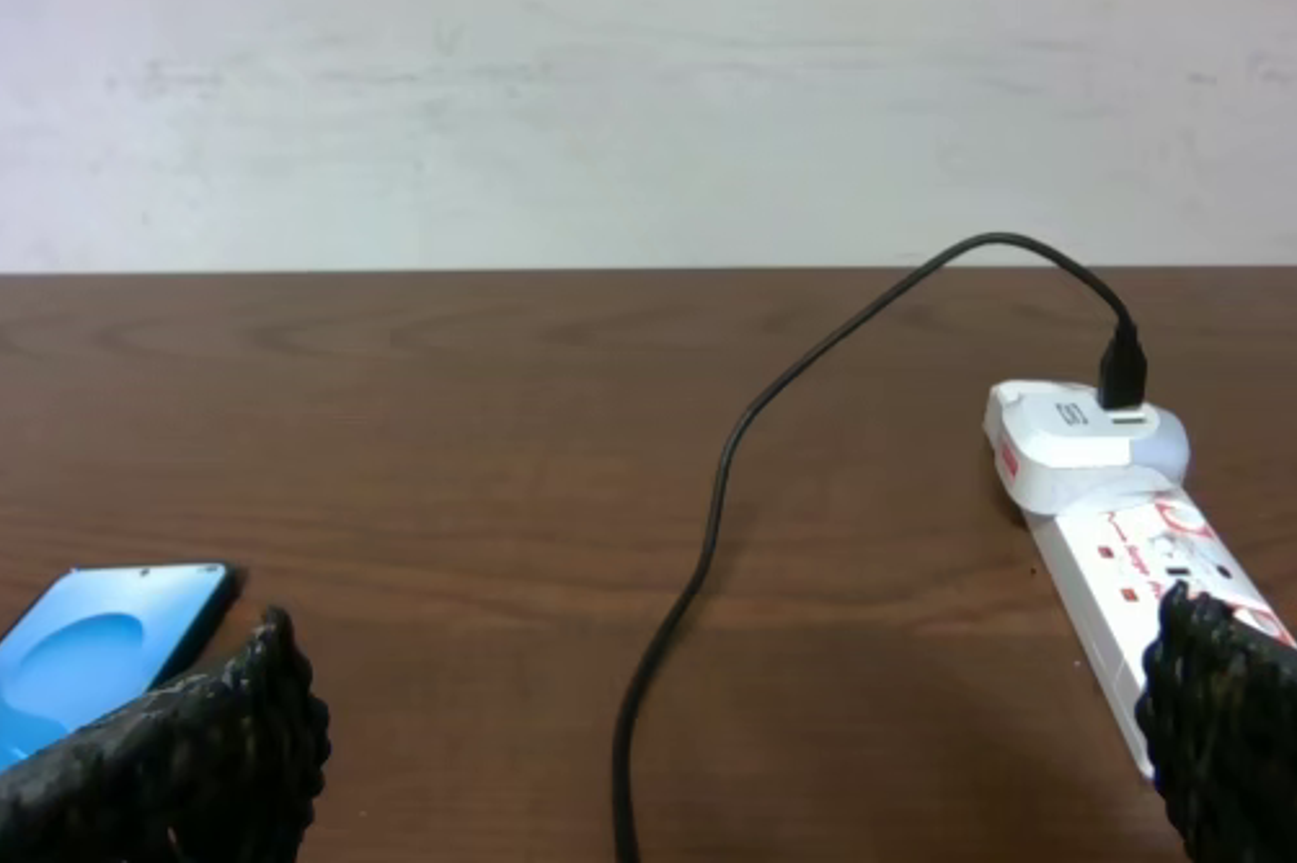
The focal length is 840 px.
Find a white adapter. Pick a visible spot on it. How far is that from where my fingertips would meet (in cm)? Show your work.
Where the fingertips would meet: at (711, 702), depth ≈ 9.5 cm
White adapter: at (1091, 461), depth ≈ 31.9 cm
Ahead = object depth − fingertip depth = 31.9 − 9.5 = 22.4 cm
Right of the fingertips ≈ 14.5 cm
Down from the fingertips ≈ -0.9 cm
Distance = √(ahead² + right² + down²) = √(22.4² + 14.5² + (-0.9)²) = 26.7 cm
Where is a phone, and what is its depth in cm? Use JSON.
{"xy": [114, 629], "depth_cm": 31.7}
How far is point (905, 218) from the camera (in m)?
0.599
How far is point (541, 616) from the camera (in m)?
0.329
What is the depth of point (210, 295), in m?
0.603
